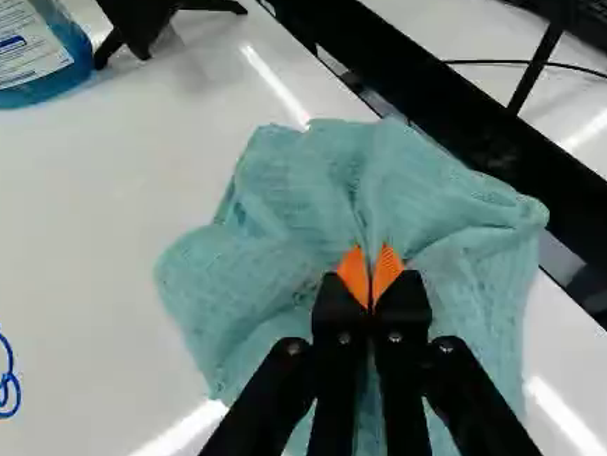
### Distance from the thin black pole seen at (557, 27) to the spot at pixel (148, 241)? Write numbers in words.
twelve inches

### Is the gap between the camera and the green towel seen at (262, 192) smaller than 6 inches?
no

### Could you tell me how far apart the green towel seen at (262, 192) and the spot at pixel (474, 217) really are? Write numbers in words.
five inches

### Where along the depth axis is the thin black pole seen at (557, 27), counting from the camera? Write numbers in words.
seven inches

### What depth would a depth sensor at the camera report for the spot at pixel (494, 51)? Write numbers in words.
eleven inches

### The spot at pixel (93, 195) vs the spot at pixel (474, 217), which is nearer the lens?
the spot at pixel (474, 217)

### Tell me the distance from the viewpoint to the spot at pixel (148, 241). Write numbers in words.
ten inches

### In terms of depth, which comes first from the camera: the spot at pixel (148, 424) or the spot at pixel (547, 379)?
the spot at pixel (547, 379)

